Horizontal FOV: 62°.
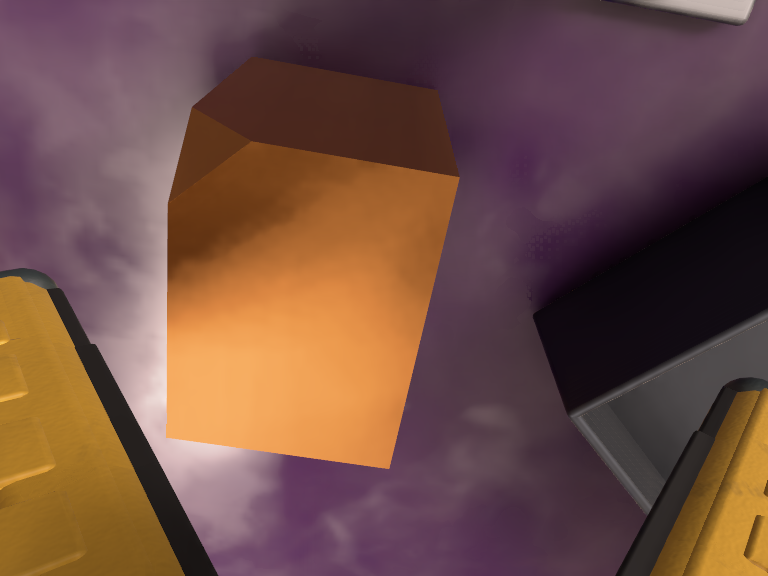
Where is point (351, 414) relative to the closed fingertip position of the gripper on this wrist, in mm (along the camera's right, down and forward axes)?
(-8, 8, 19)

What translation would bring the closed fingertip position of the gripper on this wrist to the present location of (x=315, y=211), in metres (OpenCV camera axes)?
(-0.013, -0.033, -0.004)

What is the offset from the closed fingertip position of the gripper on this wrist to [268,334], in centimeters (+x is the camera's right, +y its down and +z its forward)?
(-2.4, -1.0, 0.9)

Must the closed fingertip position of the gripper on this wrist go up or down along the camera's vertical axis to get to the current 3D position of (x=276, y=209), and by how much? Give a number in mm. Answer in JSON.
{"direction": "up", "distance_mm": 33}

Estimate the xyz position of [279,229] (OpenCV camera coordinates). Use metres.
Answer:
(-0.019, -0.011, 0.115)

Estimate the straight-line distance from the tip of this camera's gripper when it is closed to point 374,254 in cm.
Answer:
2.6

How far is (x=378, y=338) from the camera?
0.126m

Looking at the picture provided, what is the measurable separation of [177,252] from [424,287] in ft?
0.153

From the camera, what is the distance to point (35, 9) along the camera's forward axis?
0.534 feet

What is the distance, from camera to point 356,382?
0.132 meters

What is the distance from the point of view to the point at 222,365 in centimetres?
13.0

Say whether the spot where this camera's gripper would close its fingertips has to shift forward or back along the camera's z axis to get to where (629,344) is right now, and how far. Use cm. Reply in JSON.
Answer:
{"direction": "forward", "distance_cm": 4.8}

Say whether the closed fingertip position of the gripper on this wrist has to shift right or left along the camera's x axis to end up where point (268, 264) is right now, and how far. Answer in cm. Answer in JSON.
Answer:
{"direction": "left", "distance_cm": 2.3}

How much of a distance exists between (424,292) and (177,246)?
0.047 m

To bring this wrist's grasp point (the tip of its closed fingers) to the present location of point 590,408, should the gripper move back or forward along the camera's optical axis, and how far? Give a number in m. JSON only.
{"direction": "forward", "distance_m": 0.043}

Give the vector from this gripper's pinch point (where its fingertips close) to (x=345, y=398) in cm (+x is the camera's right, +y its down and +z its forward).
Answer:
(-0.9, 0.4, 1.7)

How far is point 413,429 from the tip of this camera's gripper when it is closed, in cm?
11.7

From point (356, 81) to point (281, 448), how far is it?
0.304ft

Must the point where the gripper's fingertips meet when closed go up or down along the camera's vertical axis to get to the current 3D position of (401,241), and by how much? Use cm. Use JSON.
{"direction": "up", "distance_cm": 2.8}

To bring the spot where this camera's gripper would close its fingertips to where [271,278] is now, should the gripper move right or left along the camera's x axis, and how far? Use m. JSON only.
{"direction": "left", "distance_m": 0.022}
